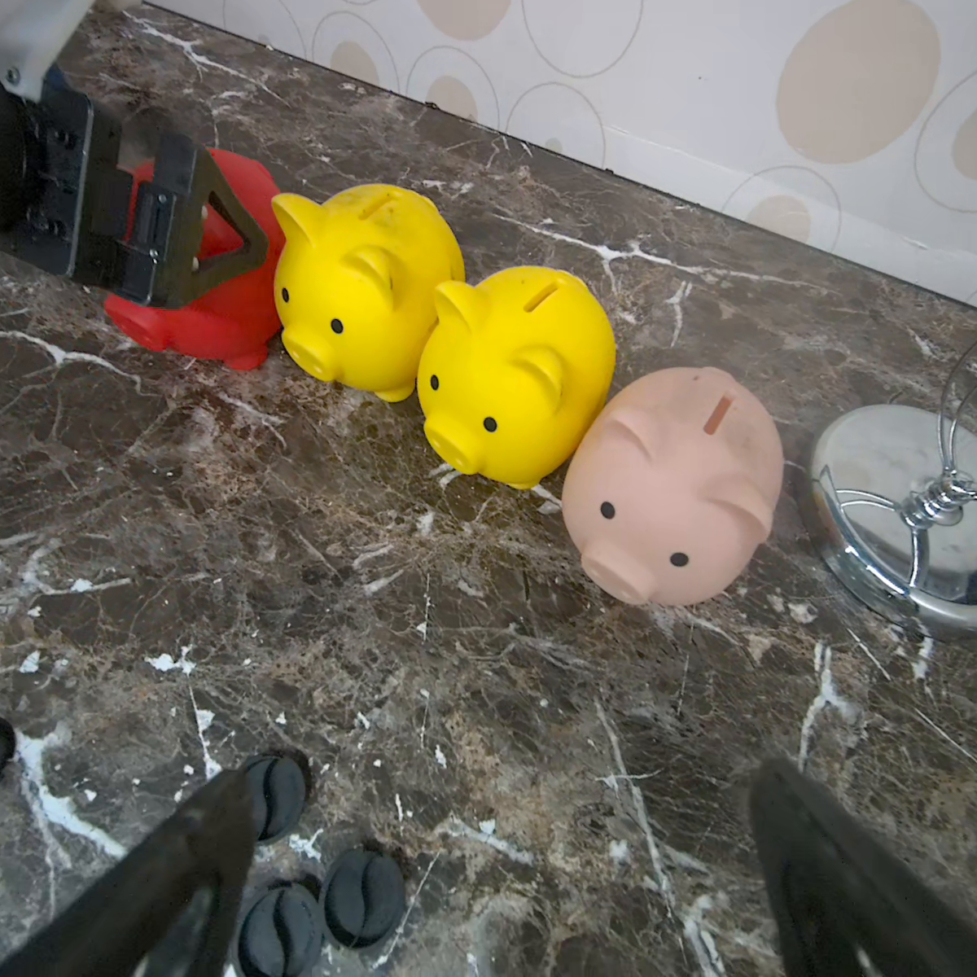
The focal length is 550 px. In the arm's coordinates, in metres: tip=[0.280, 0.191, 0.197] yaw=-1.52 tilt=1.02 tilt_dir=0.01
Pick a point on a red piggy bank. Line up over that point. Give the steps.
Red piggy bank: pixel (225, 327)
Spot straight below the gripper: (474, 829)
Gap right in the picture ≈ -0.158 m
Gap up in the picture ≈ 0.237 m
Picture right, in the arm's axes = (cos(yaw), sin(yaw)) = (cos(-1.52), sin(-1.52)) = (0.051, -0.999)
Picture up, in the arm's axes = (-sin(yaw), cos(yaw)) = (0.999, 0.051)
Move = gap right × picture right + gap up × picture up = -0.158 × (0.051, -0.999) + 0.237 × (0.999, 0.051) = (0.229, 0.170) m
Target = tip + move = (0.280, 0.191) + (0.229, 0.170) = (0.509, 0.361) m
Distance to move = √(0.229² + 0.170²) = 0.285 m
Lined up to begin with (within 0.02 m)? 0.285 ≥ 0.02, so no
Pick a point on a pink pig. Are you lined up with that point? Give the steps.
Pink pig: pixel (676, 466)
Spot straight below the gripper: (474, 829)
Gap right in the picture ≈ 0.078 m
Gap up in the picture ≈ 0.123 m
Picture right, in the arm's axes = (cos(yaw), sin(yaw)) = (cos(-1.52), sin(-1.52)) = (0.051, -0.999)
Picture up, in the arm's axes = (-sin(yaw), cos(yaw)) = (0.999, 0.051)
Move = gap right × picture right + gap up × picture up = 0.078 × (0.051, -0.999) + 0.123 × (0.999, 0.051) = (0.127, -0.072) m
Target = tip + move = (0.280, 0.191) + (0.127, -0.072) = (0.407, 0.119) m
Distance to move = √(0.127² + (-0.072)²) = 0.146 m
Lined up (within 0.02 m)? 0.146 ≥ 0.02, so no
